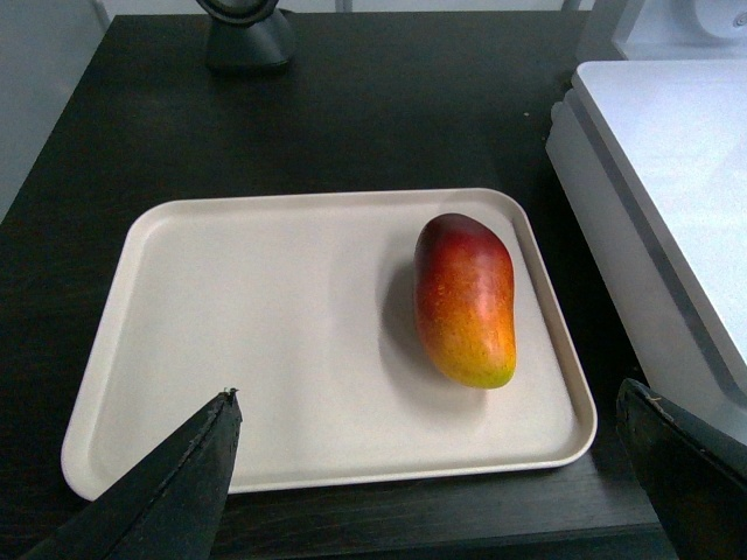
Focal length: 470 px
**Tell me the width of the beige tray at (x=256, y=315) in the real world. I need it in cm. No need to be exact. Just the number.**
30

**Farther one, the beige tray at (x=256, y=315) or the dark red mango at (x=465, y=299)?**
beige tray

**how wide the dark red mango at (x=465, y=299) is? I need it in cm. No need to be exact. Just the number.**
6

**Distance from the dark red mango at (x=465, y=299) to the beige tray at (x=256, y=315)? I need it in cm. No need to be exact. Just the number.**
14

